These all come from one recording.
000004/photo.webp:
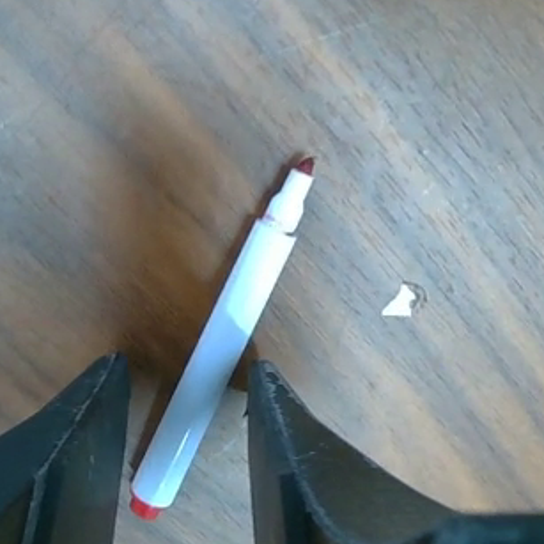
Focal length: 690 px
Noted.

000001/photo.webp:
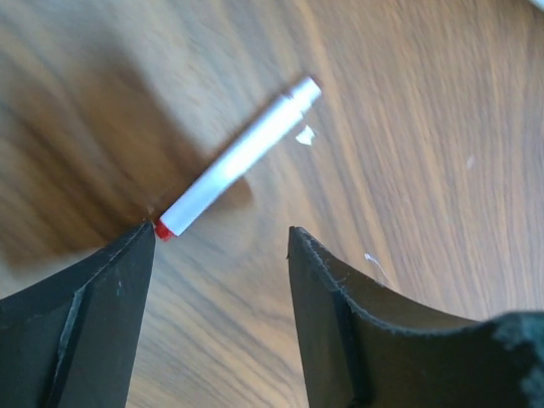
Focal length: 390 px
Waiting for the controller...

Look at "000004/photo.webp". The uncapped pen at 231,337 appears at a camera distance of 15cm.
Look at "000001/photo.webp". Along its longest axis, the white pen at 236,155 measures 9cm.
